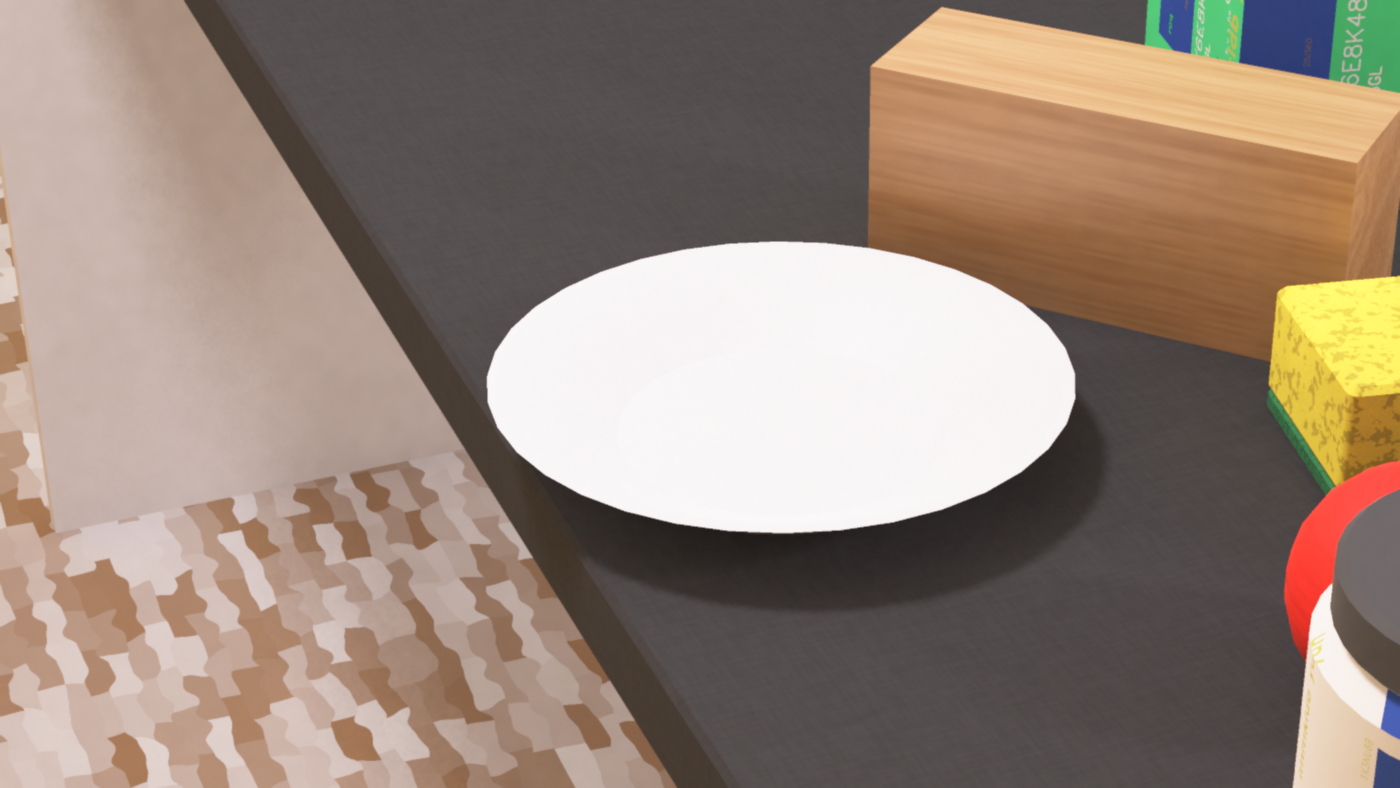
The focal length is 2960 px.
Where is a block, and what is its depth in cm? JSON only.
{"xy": [1128, 176], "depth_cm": 89.8}
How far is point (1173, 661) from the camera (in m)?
0.767
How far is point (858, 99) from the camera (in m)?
1.076
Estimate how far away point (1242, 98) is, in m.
0.900
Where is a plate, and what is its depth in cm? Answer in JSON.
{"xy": [781, 387], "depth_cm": 88.5}
